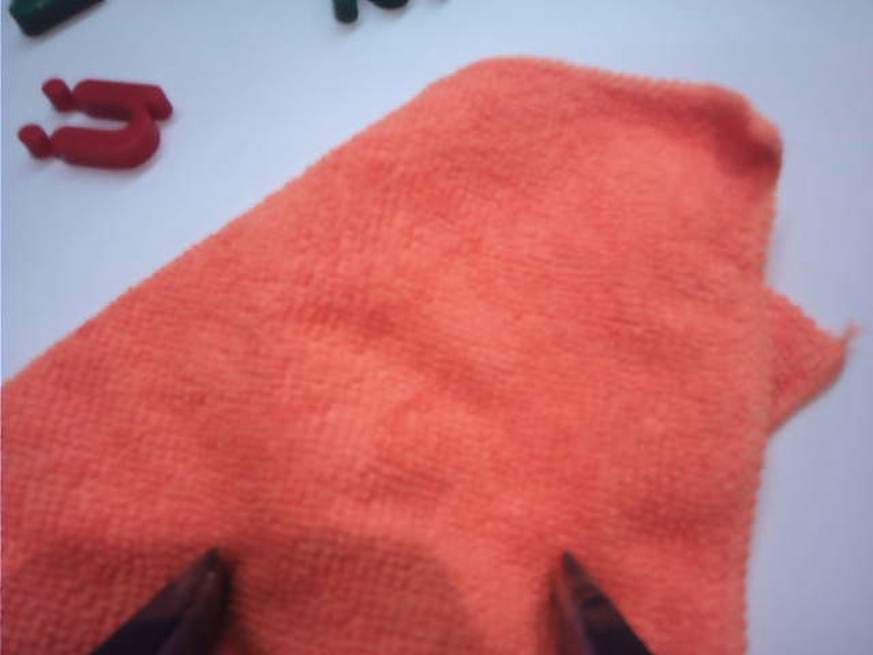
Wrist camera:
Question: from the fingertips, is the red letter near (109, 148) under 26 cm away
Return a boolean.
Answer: true

